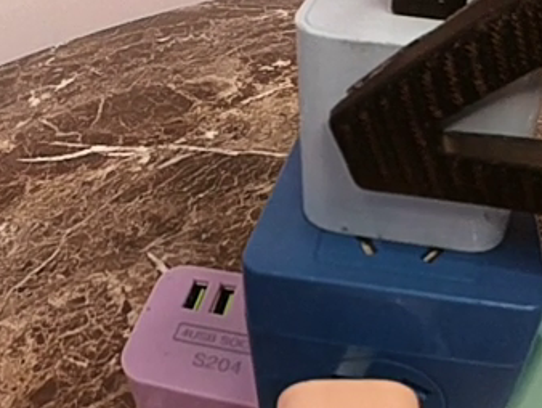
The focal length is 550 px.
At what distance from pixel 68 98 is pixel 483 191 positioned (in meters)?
0.335

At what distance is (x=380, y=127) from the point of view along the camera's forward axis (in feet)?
0.268

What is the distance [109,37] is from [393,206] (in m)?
0.410

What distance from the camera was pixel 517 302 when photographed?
0.094m

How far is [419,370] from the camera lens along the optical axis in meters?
0.108

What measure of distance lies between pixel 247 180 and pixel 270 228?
0.546 feet

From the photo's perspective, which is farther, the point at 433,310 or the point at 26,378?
the point at 26,378

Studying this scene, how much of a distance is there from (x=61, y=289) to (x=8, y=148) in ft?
0.448

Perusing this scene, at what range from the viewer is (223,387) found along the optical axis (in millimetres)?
146

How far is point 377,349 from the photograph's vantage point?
0.355 ft

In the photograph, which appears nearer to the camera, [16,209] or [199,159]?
[16,209]

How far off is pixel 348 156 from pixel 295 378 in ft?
0.183

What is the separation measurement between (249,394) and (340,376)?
1.52 inches

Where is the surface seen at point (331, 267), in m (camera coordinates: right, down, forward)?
(0.012, 0.012, 0.105)

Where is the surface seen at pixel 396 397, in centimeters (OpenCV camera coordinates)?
(2.2, 3.3, 8.9)

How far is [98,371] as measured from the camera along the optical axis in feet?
0.616

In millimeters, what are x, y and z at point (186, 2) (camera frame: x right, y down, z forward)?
(-90, -208, 543)

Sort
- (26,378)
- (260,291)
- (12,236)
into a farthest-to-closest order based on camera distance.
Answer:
1. (12,236)
2. (26,378)
3. (260,291)

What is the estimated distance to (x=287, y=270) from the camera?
10.5cm

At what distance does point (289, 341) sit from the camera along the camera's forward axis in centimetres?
11.4

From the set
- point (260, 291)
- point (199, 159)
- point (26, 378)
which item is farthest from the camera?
point (199, 159)

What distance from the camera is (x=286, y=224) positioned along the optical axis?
0.113m

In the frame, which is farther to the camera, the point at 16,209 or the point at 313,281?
the point at 16,209
